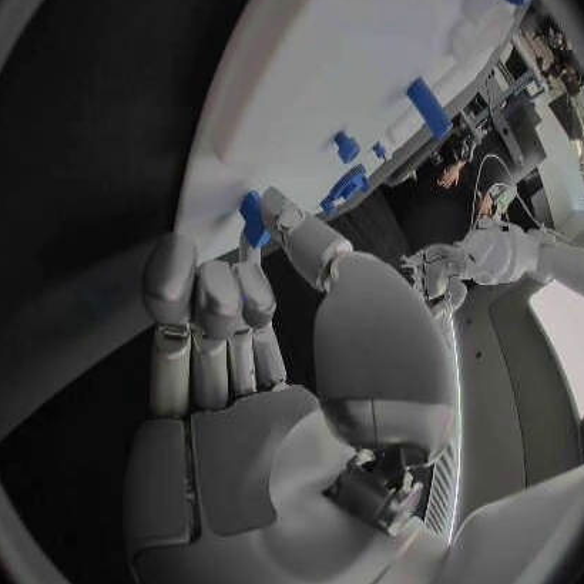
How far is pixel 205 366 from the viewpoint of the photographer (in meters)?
0.09

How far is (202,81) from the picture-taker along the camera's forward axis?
49mm

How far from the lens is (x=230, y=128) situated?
0.06m

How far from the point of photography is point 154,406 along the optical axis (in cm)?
7.4

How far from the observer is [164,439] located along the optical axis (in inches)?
2.45

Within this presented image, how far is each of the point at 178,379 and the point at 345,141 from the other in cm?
14.9

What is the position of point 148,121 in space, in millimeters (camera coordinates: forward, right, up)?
(47, -52, 48)

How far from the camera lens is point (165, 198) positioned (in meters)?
0.09

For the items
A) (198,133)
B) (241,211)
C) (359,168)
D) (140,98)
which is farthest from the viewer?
(359,168)

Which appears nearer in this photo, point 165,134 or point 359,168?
point 165,134

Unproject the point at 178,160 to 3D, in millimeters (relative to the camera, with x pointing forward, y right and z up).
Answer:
(72, -53, 48)

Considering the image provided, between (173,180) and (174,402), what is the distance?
0.09m

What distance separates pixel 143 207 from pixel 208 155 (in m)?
0.04

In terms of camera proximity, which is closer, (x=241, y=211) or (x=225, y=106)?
(x=225, y=106)

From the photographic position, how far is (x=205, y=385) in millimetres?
90

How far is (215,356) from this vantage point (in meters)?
0.09

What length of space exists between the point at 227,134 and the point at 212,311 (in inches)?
2.10

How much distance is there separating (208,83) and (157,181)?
4.4 cm

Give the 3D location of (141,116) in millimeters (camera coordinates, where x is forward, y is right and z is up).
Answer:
(43, -52, 48)

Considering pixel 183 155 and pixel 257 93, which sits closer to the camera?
pixel 257 93

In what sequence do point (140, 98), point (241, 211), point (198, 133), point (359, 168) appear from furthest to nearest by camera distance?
point (359, 168)
point (241, 211)
point (198, 133)
point (140, 98)

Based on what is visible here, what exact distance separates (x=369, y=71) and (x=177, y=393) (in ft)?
0.52

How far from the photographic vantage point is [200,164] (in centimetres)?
7.4
